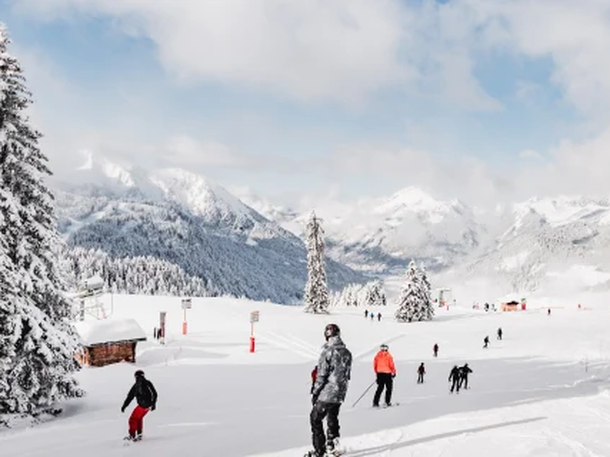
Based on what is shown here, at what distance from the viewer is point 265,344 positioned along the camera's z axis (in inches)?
1928

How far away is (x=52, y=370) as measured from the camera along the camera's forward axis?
1913cm

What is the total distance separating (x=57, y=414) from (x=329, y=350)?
1480 cm

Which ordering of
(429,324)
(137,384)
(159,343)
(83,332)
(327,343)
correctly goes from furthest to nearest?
(429,324)
(159,343)
(83,332)
(137,384)
(327,343)

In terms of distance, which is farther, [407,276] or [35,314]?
[407,276]

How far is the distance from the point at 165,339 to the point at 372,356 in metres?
18.2

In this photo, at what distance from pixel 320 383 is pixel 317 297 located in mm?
68041

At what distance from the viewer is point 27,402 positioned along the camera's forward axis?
17925 mm

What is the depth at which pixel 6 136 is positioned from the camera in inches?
758

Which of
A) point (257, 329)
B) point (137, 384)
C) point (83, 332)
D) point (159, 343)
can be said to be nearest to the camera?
point (137, 384)

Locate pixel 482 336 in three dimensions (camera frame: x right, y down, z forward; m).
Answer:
(20.17, 12.25, 61.43)

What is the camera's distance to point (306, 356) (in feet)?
145

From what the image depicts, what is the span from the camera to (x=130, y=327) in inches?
1532

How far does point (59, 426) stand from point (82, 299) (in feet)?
100

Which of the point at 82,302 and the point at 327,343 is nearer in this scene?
the point at 327,343

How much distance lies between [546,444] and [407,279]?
67.1 m

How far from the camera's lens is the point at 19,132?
19806 millimetres

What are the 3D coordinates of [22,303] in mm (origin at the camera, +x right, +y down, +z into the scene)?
(-8815, 2346, 17710)

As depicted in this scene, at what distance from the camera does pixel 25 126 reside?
1997 centimetres

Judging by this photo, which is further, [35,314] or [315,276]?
[315,276]

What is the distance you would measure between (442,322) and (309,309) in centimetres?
1848

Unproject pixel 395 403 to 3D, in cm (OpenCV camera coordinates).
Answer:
(287, 555, 1731)

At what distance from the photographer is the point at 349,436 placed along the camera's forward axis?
11.1 m
